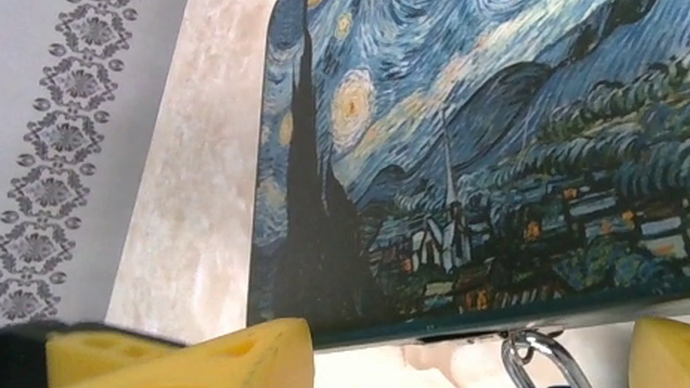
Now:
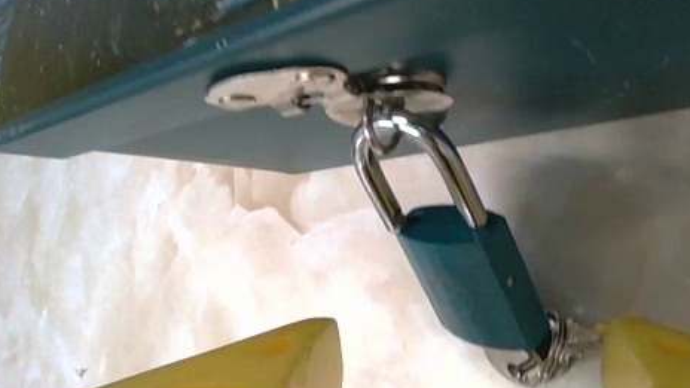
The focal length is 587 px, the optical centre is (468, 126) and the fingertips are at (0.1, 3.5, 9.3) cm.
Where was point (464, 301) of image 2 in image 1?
out of view
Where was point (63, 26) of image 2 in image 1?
[318, 285]
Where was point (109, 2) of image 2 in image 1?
[351, 279]
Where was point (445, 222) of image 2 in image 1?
out of view
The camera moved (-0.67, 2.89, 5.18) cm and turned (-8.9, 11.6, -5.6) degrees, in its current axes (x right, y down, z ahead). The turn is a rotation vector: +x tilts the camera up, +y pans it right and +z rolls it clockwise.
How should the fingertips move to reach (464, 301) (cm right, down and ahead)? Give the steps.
Same point in image 1: out of view, so can't triangulate
Depth by eye: about 10.0 cm
Right of the camera = (x - centre x) * depth / focal length = (464 - 468) * 10.0 / 587 = -0.1 cm
Down from the camera = (y - centre y) * depth / focal length = (301 - 126) * 10.0 / 587 = 3.0 cm
From the fingertips = (right, down, depth) - fingertips = (-0.1, 3.0, 10.0) - (0.1, 3.5, 9.3) = (-0.2, -0.5, 0.7) cm
If I closed now, would that point be between the fingertips? maybe
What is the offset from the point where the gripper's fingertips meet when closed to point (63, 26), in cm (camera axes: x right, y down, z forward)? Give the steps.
Same point in image 1: (318, 285)
Lens distortion: small
Without the rotation = (318, 285) rotated by (8.9, -11.6, 5.6) degrees = (177, 177)
Parallax in y = 177 - 26 = 151 px
Pixels from centre = 177 - 126 = 51 px
Depth = (focal length * move down - pixels from centre * move ahead) / parallax = (587 * 2.89 - 51 * 5.18) / 151 = (1696.43 - 264.18) / 151 = 1432.25 / 151 = 9.5 cm
Right of the camera = (x - centre x) * depth / focal length = (63 - 468) * 9.5 / 587 = -6.6 cm
Down from the camera = (y - centre y) * depth / focal length = (26 - 126) * 9.5 / 587 = -1.6 cm
From the fingertips = (right, down, depth) - fingertips = (-6.6, -1.6, 9.5) - (0.1, 3.5, 9.3) = (-6.7, -5.1, 0.2) cm
If I closed now, would that point be between the fingertips? no
